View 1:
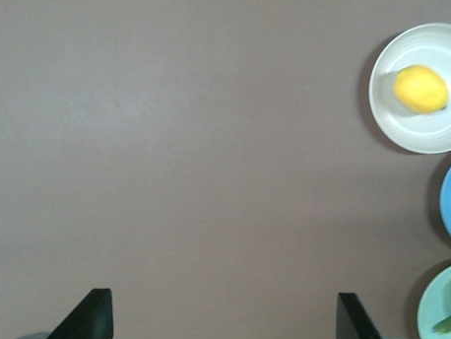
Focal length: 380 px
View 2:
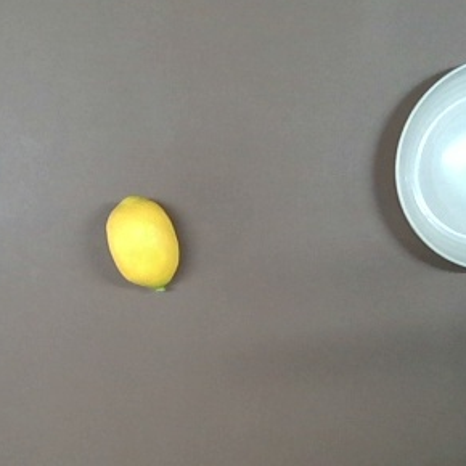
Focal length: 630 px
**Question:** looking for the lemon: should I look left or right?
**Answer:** left

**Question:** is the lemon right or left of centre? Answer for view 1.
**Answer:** right

